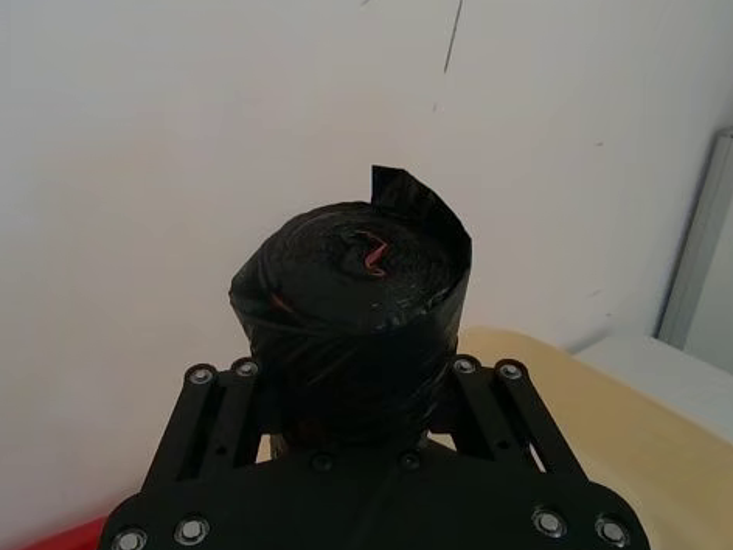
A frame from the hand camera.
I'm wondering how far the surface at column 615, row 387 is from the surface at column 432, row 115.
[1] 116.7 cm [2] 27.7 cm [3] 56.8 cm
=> 2
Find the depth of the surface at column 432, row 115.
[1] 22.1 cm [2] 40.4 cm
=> 2
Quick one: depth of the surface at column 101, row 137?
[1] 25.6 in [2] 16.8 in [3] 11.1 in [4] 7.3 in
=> 3
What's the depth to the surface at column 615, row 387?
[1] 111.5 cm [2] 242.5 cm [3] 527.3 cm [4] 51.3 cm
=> 4
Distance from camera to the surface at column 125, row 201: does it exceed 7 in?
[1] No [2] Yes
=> 2
